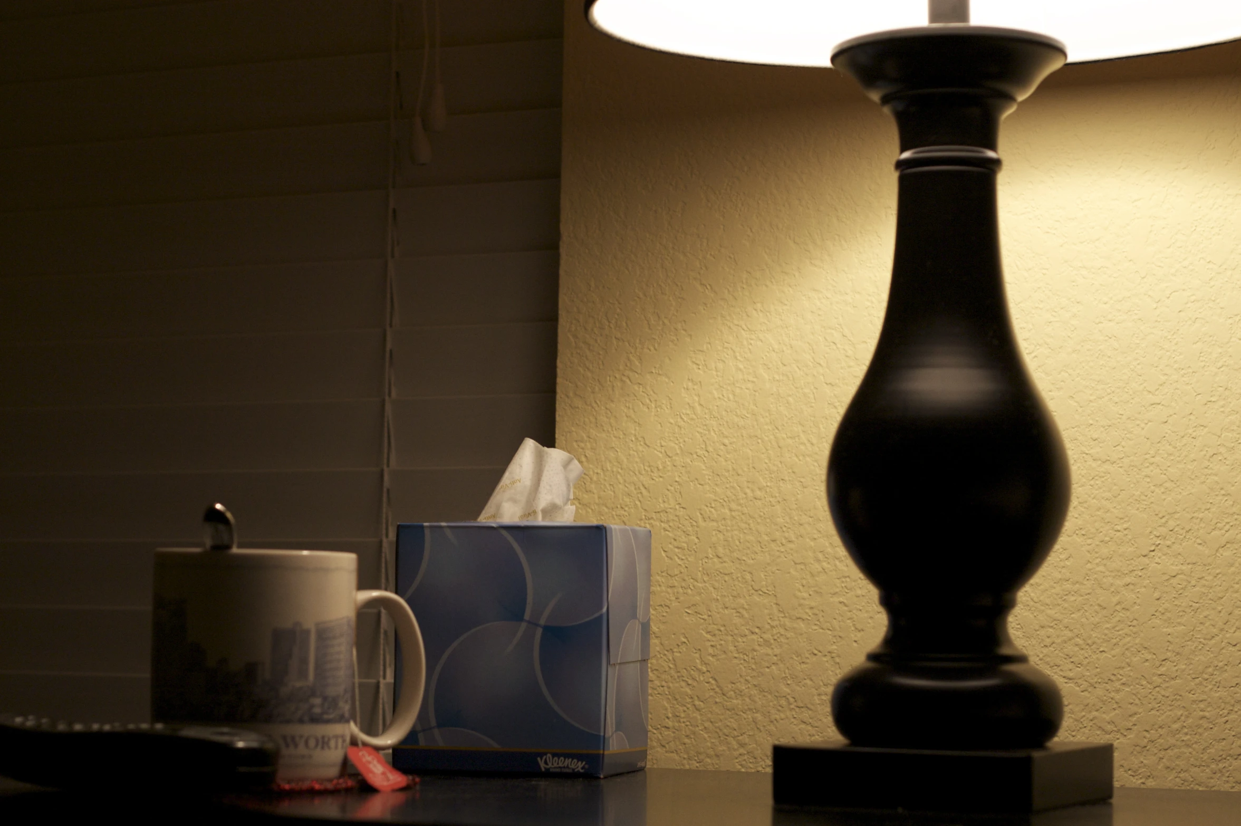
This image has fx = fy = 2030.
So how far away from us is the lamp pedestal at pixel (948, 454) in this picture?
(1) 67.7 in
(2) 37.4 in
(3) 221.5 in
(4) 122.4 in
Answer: (2) 37.4 in
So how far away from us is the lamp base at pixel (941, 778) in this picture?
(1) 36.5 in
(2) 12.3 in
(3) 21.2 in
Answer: (1) 36.5 in
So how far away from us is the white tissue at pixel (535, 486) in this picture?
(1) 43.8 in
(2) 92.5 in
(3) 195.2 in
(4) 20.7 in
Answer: (1) 43.8 in
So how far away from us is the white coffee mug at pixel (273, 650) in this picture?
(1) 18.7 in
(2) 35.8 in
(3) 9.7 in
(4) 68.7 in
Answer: (2) 35.8 in
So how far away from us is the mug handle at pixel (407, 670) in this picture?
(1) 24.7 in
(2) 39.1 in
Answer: (2) 39.1 in
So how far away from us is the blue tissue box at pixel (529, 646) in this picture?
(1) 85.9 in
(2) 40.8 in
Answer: (2) 40.8 in
